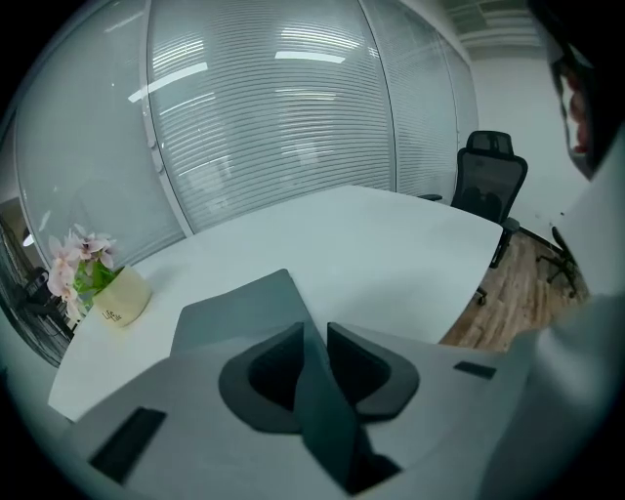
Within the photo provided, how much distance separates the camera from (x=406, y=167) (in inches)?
27.58

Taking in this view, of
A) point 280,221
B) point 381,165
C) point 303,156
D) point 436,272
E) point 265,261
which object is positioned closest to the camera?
point 436,272

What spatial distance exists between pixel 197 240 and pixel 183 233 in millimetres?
134

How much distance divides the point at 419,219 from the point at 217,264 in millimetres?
380

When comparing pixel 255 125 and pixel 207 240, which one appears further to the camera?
pixel 255 125

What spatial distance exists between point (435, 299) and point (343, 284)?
90mm

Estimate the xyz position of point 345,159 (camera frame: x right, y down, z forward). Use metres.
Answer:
(0.133, -0.392, 0.565)

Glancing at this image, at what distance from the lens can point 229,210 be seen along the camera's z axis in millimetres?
479

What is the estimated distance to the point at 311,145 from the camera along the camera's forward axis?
0.490m

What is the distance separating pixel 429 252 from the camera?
0.535ft

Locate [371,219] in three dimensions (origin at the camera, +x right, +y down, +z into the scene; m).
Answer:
(0.112, -0.062, 0.273)

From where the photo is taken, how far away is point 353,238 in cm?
22.2

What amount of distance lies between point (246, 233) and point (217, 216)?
0.257 metres

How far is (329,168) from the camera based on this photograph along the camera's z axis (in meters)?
0.557

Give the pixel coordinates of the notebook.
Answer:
(240,307)

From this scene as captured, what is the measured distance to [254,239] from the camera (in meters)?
0.285

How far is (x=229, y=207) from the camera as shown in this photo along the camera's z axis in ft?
1.558

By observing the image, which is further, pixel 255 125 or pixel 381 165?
pixel 381 165
